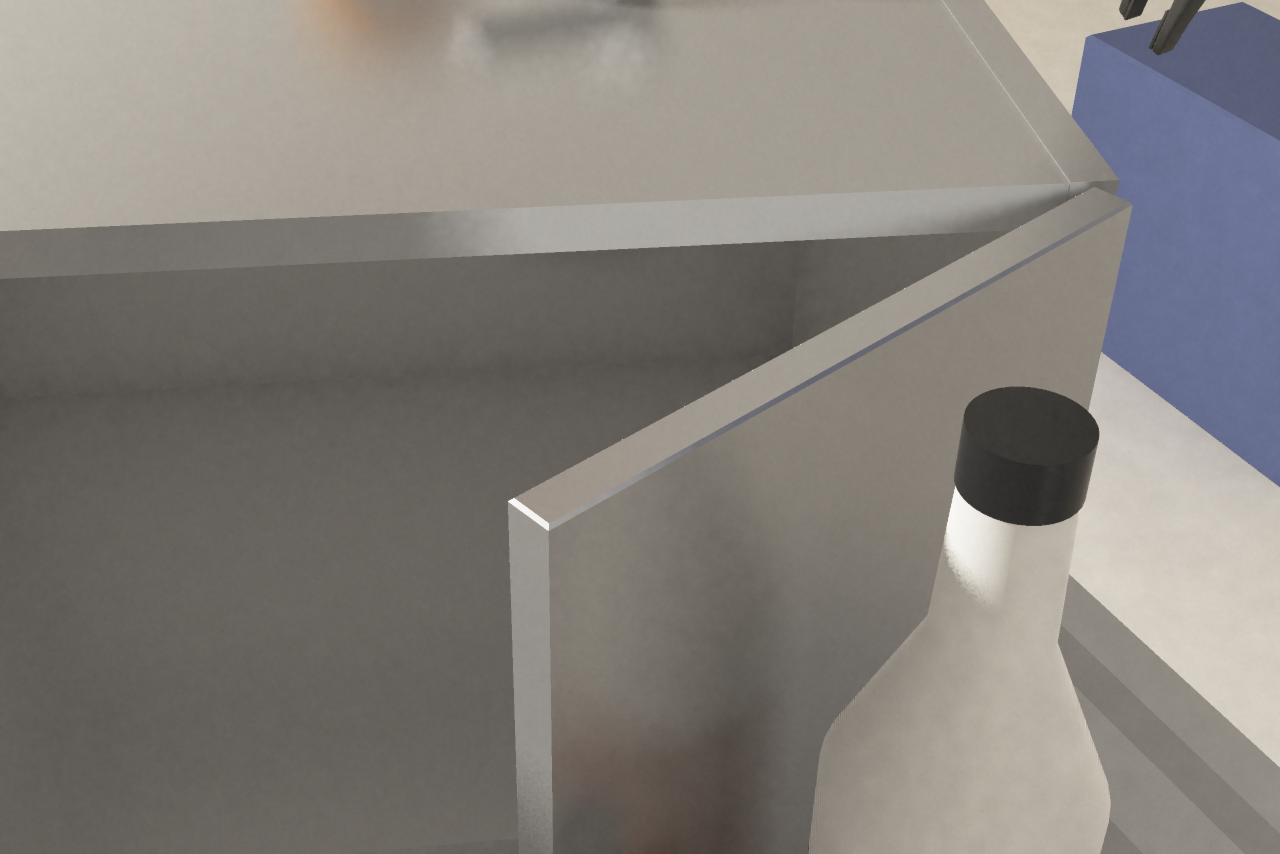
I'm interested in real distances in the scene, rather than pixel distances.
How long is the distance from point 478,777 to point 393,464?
20.9cm

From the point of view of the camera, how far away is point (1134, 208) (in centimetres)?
202.8

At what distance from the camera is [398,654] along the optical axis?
2.387 ft

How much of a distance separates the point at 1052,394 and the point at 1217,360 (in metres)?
1.68

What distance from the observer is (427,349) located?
88.9 cm

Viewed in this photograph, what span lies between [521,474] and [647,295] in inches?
4.87

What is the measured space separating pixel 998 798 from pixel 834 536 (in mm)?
86

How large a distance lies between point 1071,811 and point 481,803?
0.972 feet

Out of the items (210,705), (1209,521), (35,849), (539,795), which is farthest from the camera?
(1209,521)

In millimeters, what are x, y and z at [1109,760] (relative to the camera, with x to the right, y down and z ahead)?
(194, 138, 707)

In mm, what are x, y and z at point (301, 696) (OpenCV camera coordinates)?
(-140, 111, 706)

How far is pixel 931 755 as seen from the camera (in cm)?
41.6

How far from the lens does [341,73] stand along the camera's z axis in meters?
0.56

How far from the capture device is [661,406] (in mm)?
879

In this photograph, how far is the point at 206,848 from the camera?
641 millimetres

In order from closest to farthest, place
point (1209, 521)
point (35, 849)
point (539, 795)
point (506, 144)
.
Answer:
point (539, 795), point (506, 144), point (35, 849), point (1209, 521)

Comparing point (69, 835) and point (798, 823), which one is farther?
point (69, 835)

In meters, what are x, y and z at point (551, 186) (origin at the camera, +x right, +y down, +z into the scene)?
(-0.026, -0.070, 0.501)

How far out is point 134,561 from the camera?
0.77 m

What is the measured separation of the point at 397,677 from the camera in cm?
71.6

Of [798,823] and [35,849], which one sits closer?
[798,823]

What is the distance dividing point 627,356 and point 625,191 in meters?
0.41

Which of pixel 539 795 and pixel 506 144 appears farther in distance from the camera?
pixel 506 144
